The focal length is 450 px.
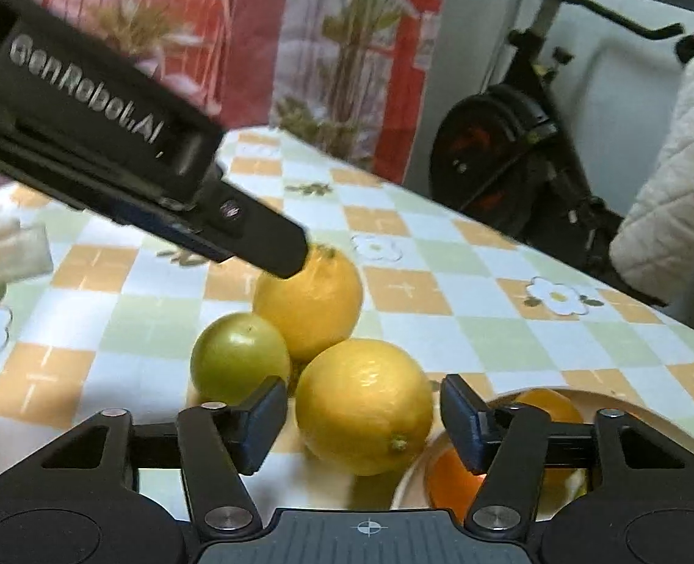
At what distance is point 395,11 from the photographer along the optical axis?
0.915 m

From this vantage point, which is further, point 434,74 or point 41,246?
point 434,74

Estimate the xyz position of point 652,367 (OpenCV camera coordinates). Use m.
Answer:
(0.228, 0.065, 0.282)

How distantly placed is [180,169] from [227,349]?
0.115 meters

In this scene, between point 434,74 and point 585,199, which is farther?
point 434,74

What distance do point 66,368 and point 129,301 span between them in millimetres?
66

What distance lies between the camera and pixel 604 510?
0.176 feet

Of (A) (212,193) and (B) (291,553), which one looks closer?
(B) (291,553)

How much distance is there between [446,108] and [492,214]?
48.7 centimetres

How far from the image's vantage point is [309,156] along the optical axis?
0.539 m

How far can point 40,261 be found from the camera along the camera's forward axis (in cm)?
26.3

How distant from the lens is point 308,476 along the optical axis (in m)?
0.183

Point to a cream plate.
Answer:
[654,422]

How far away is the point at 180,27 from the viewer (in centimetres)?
76.8

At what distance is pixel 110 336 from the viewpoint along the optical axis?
23.1cm

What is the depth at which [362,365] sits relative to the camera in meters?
0.169

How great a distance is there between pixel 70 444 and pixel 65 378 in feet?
0.517

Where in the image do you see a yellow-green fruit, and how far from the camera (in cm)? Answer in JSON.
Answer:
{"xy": [238, 359], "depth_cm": 18.5}

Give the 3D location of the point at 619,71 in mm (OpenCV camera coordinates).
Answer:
(789, -616, 1051)
